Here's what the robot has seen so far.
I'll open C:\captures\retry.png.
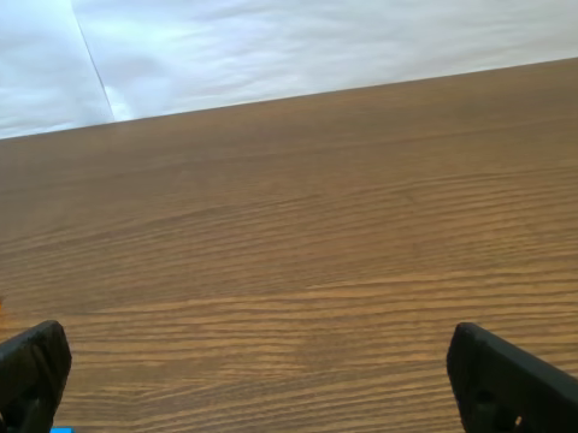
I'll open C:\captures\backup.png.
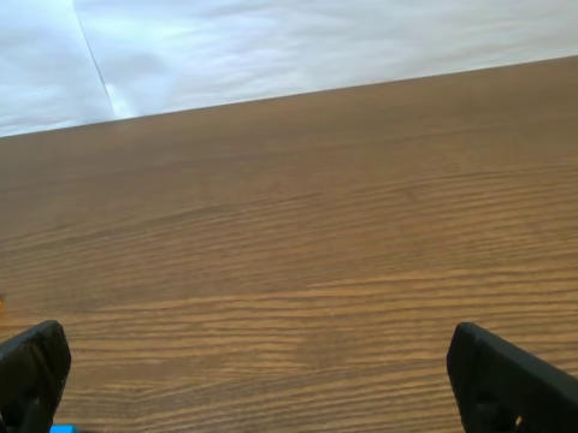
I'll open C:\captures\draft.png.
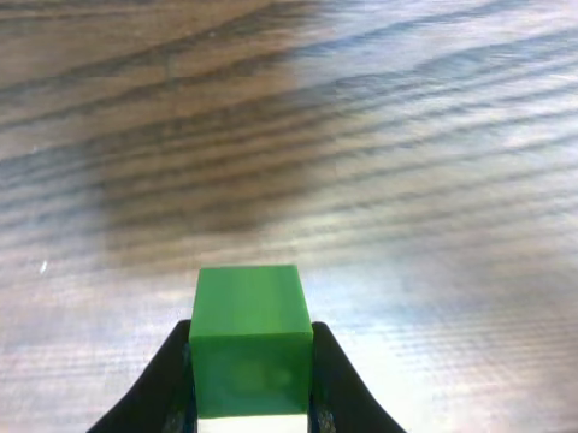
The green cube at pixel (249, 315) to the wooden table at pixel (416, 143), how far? 8.6 centimeters
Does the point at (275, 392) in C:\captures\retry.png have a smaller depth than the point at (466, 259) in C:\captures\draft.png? Nope
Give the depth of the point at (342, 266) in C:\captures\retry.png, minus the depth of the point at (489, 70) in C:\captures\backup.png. -28.4 centimeters
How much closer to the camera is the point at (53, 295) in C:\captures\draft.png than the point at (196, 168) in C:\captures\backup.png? 32.8 centimeters
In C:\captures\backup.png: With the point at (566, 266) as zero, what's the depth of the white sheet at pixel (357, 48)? 26.9 centimeters
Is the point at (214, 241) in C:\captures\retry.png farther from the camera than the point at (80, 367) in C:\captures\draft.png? Yep
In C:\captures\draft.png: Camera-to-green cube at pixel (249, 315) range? 8.7 centimeters
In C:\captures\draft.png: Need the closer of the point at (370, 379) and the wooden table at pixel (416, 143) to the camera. The wooden table at pixel (416, 143)
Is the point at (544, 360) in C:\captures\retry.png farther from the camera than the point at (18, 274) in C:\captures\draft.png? Yep
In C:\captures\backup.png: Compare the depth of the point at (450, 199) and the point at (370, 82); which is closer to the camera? The point at (450, 199)
